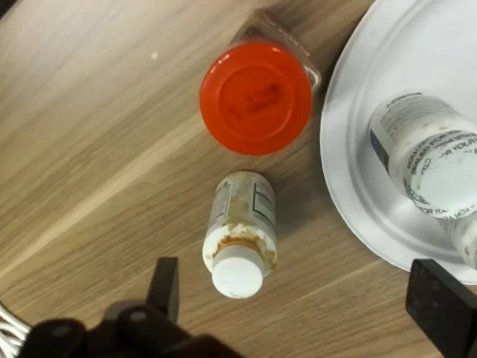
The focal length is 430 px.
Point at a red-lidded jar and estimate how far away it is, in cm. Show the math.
Position in the image: (262, 80)
Edges: (218, 58), (304, 124)
Apparent size = √((304 - 218)² + (124 - 58)²) = 108 px
Actual size ≈ 4.2 cm
Distance from the camera = focal length × actual size / apparent size = 430 × 4.2 / 108 = 16.7 cm
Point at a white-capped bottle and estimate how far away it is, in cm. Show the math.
Position in the image: (239, 250)
Edges: (206, 234), (275, 234)
Apparent size = 275 - 206 = 69 px
Actual size ≈ 3.8 cm
Distance from the camera = focal length × actual size / apparent size = 430 × 3.8 / 69 = 23.7 cm
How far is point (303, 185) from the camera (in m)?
0.296
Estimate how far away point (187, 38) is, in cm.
25.9
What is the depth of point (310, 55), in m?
0.255
